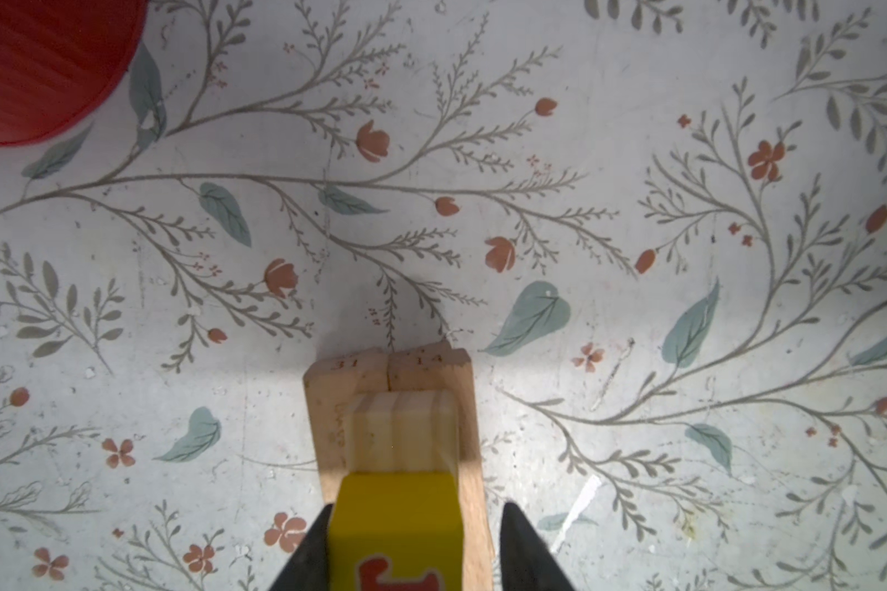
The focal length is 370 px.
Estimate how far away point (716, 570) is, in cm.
15.6
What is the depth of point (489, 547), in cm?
11.9
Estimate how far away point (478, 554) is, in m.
0.119
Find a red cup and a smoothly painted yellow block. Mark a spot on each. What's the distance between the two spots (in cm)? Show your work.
Red cup: at (7, 56), depth ≈ 9.3 cm
Smoothly painted yellow block: at (394, 535), depth ≈ 7.9 cm
Difference across the image ≈ 14.2 cm
Depth difference = 9.3 - 7.9 = 1.4 cm
Straight-line distance = √(difference across the image² + depth difference²) = √(14.2² + 1.4²) = 14.3 cm
